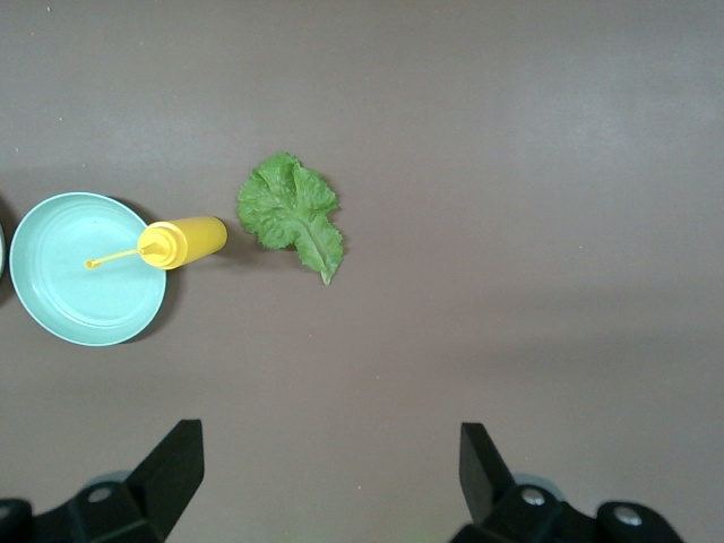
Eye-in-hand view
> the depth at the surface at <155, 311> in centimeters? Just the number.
55.8
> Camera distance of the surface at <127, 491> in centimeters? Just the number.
11.2
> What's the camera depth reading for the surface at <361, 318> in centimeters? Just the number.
58.0
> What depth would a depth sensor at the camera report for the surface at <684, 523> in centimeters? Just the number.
62.4
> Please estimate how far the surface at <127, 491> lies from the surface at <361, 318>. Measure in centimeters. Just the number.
47.2
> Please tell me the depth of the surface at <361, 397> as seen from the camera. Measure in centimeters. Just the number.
59.9
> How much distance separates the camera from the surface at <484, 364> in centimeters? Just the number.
58.8
